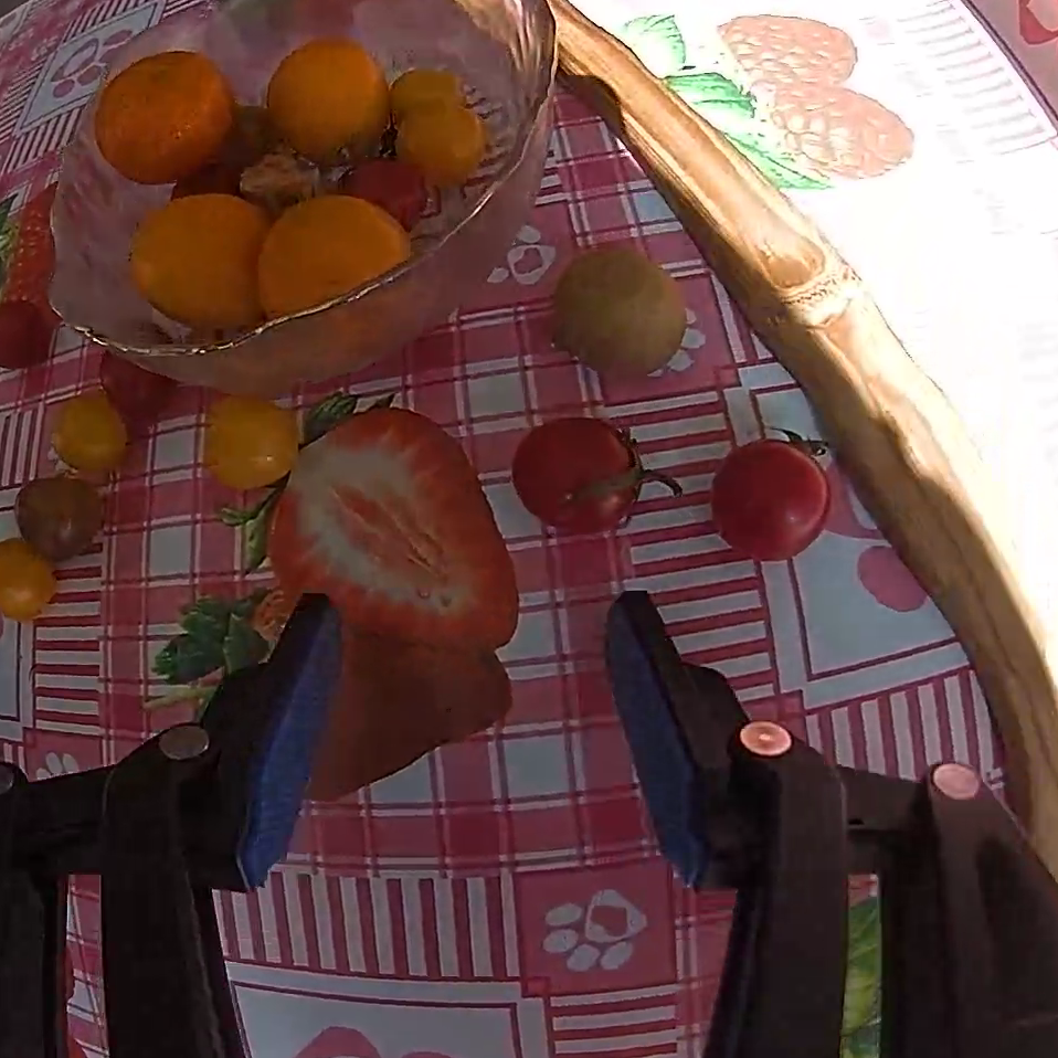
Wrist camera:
Width-wise, the kiwi comes in at 2.8 centimetres.
The Euclidean distance from the long bamboo back scratcher located at [799, 284] to the kiwi located at [622, 311] measures 4.3 centimetres.
From the viewpoint of this photo, the long bamboo back scratcher is 13.2 centimetres away.
